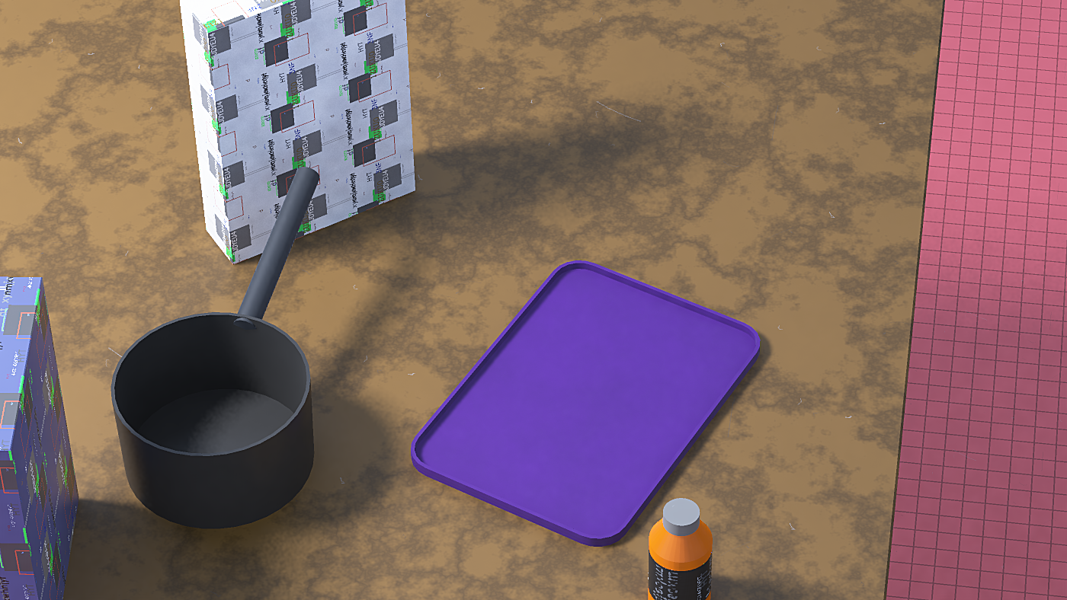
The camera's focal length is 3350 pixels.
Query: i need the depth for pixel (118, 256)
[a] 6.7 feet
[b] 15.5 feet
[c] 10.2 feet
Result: c
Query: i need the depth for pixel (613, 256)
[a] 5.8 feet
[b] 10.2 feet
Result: b
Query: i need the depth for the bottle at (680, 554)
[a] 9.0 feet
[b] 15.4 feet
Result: a
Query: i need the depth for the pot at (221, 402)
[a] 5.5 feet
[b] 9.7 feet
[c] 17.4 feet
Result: b
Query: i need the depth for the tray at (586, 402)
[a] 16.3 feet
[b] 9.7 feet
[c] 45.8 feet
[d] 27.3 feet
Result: b
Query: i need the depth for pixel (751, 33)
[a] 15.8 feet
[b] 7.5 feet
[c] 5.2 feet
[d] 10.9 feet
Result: d
